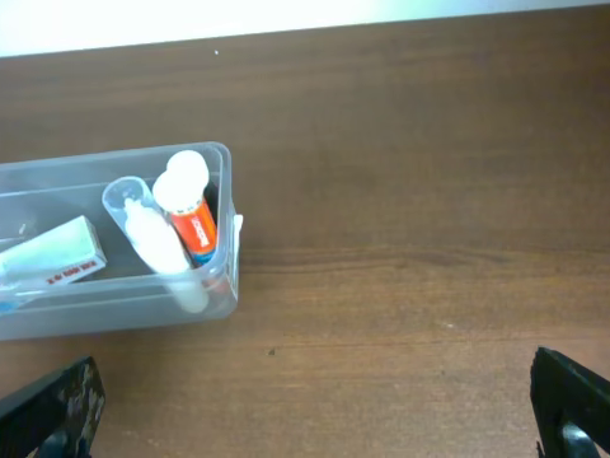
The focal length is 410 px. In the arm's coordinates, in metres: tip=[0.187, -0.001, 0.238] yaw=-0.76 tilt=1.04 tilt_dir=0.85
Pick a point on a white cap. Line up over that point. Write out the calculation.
White cap: pixel (178, 190)
Where the gripper would land: below the image
Offset right in the image ≈ -0.091 m
Offset up in the image ≈ 0.154 m
Image right, in the arm's axes = (cos(yaw), sin(yaw)) = (cos(-0.76), sin(-0.76)) = (0.725, -0.689)
Image up, in the arm's axes = (-sin(yaw), cos(yaw)) = (0.689, 0.725)
Move = offset right × image right + offset up × image up = -0.091 × (0.725, -0.689) + 0.154 × (0.689, 0.725) = (0.040, 0.174) m
Goal = tip + move = (0.187, -0.001) + (0.040, 0.174) = (0.227, 0.173) m
Distance to move = √(0.040² + 0.174²) = 0.179 m
Lined up already (within 0.02 m)? 0.179 ≥ 0.02, so no
